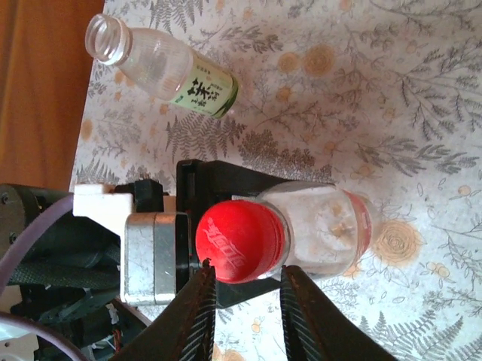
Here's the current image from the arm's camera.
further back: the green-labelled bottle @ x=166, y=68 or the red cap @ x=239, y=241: The green-labelled bottle
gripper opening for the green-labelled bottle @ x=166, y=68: 6.0 centimeters
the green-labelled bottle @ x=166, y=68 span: 17.1 centimeters
